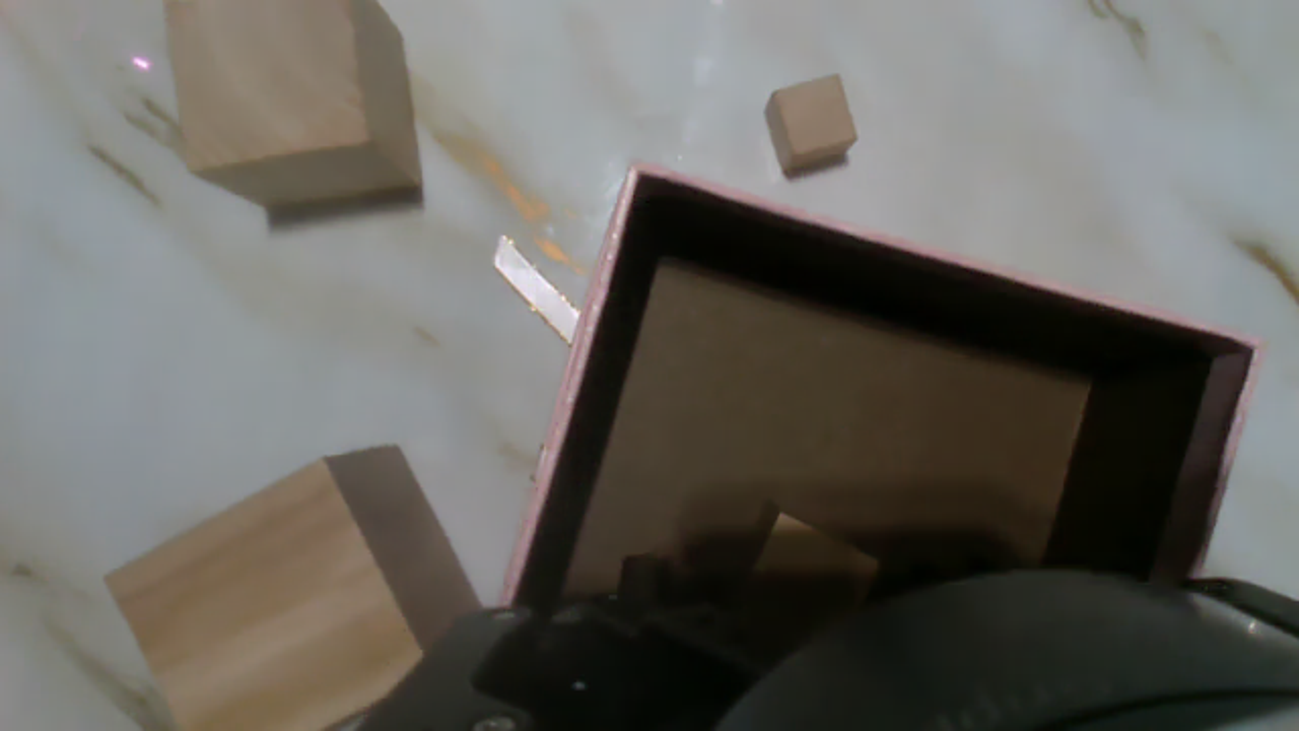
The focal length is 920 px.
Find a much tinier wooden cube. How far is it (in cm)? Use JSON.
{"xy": [808, 118], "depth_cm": 25.8}
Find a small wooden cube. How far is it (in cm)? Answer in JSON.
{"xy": [291, 606], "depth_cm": 22.0}
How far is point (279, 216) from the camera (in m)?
0.28
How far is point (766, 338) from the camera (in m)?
0.27
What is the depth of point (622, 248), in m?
0.20
